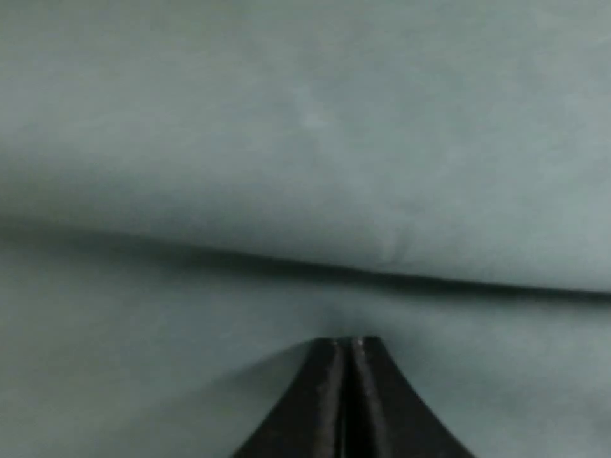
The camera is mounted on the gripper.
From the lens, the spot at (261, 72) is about 0.111 m away.
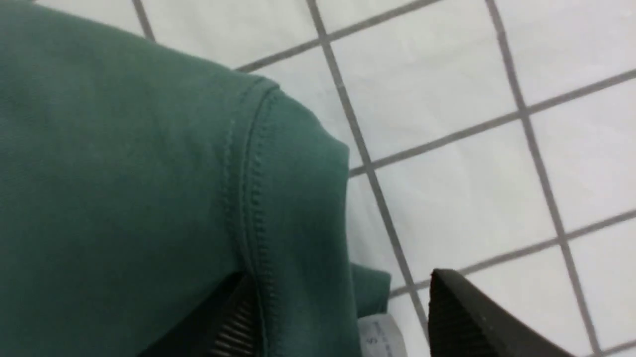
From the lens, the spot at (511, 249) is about 0.151 m away.
